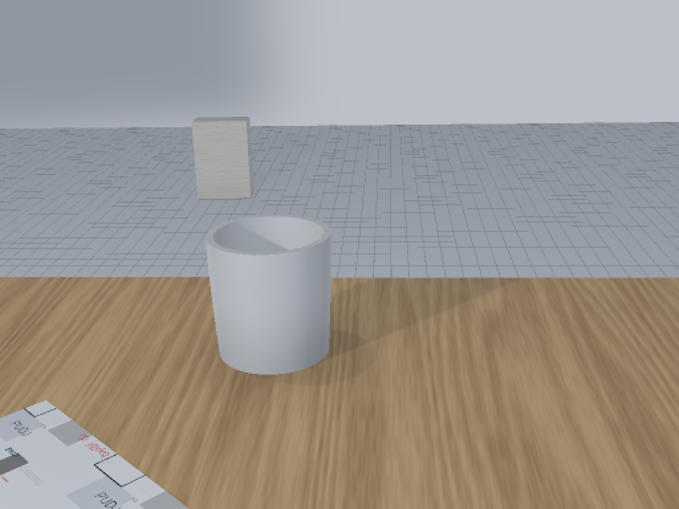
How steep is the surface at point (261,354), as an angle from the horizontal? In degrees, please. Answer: 86°
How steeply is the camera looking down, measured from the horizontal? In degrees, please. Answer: 20°
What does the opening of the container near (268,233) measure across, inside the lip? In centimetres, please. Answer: 5.8cm
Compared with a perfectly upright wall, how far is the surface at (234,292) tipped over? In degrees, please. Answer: 2°
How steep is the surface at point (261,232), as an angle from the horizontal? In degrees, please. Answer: 89°
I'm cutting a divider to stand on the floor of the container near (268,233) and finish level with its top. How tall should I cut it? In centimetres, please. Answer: 6.4cm
